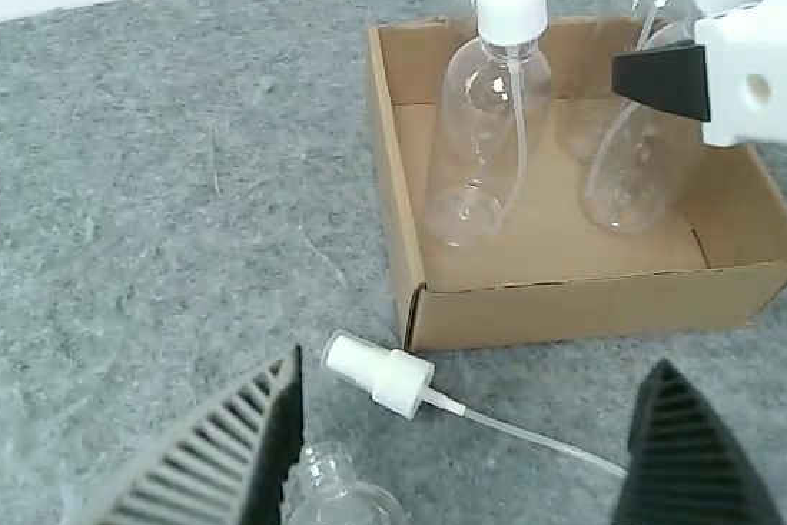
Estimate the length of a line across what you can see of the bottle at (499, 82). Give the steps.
Physical span ≈ 4.0 cm
Opposite edges: (447, 70), (550, 94)
Span in pixels = sqrt((550 - 447)^2 + (94 - 70)^2) = 106 px
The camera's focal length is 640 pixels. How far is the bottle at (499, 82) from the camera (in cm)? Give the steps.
Depth = focal length * physical span / span in pixels = 640 * 4.0 / 106 = 24.2 cm
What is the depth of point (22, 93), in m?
0.359
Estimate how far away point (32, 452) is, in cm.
24.3
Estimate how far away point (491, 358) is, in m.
0.270
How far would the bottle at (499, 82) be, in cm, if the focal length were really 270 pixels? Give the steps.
Depth = focal length * physical span / span in pixels = 270 * 4.0 / 106 = 10.2 cm
